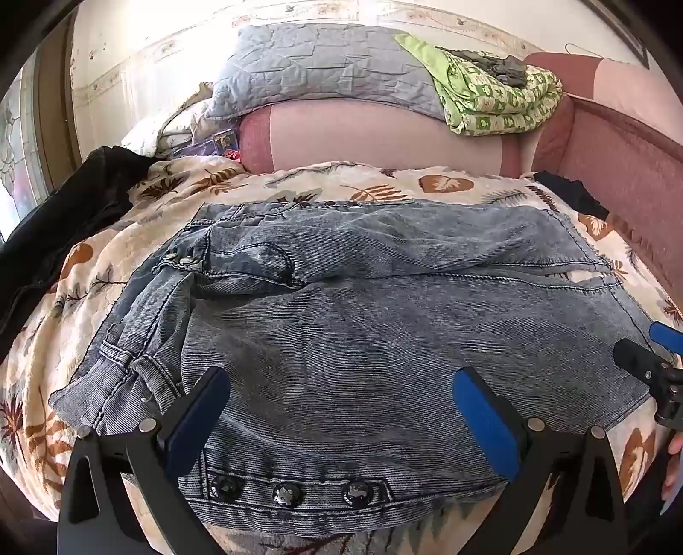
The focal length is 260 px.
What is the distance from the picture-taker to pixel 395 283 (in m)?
0.21

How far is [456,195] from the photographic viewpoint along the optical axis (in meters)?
0.41

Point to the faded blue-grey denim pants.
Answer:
[363,324]

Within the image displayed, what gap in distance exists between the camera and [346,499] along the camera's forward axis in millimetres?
91

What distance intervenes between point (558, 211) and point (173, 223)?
0.74 m

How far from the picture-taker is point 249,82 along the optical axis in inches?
17.71

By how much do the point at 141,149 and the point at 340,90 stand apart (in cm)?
55.2

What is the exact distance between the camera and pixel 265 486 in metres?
0.09

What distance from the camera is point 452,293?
7.64 inches

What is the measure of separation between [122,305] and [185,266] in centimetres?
8.0

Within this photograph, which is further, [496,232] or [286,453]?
[496,232]

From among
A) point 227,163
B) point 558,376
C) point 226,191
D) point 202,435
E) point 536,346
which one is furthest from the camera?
point 227,163

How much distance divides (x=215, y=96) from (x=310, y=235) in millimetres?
573

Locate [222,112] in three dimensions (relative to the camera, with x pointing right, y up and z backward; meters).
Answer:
(-0.295, 0.453, -0.495)

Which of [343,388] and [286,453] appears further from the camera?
[343,388]

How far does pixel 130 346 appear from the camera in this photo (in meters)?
0.14

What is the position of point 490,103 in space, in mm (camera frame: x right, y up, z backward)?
(339, 429, -403)

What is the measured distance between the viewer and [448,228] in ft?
0.95
